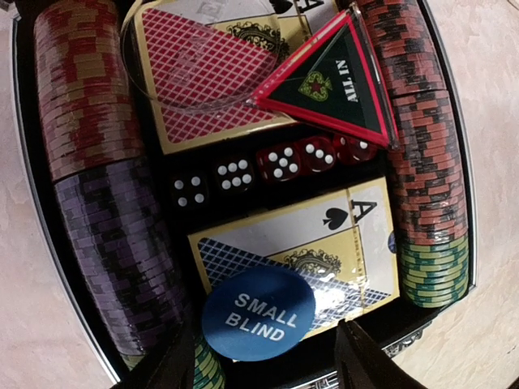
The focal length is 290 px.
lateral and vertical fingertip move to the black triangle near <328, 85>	right: 27 millimetres, then up: 79 millimetres
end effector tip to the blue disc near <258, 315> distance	15 millimetres
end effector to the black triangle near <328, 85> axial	54 millimetres
